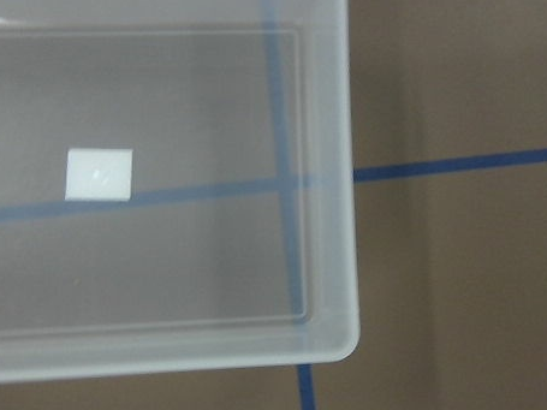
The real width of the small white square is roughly 4.6 cm.
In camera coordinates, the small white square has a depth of 40.2 cm.
